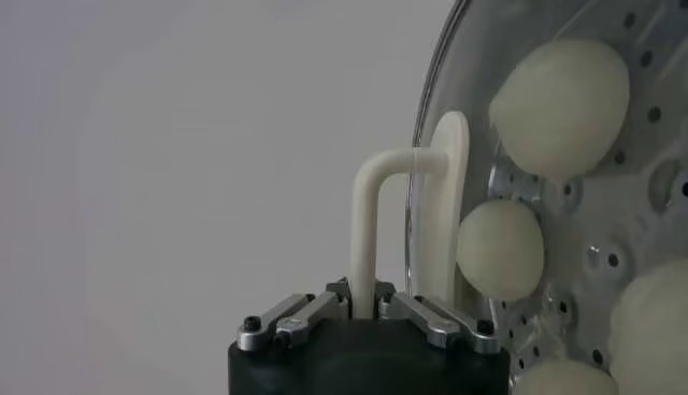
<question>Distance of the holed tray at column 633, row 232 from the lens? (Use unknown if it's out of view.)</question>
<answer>about 17.3 centimetres</answer>
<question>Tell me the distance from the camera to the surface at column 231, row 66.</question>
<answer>about 45.1 centimetres</answer>
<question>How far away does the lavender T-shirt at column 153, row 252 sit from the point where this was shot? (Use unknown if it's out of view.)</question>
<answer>unknown</answer>
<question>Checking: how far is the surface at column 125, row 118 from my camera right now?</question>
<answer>about 45.9 centimetres</answer>
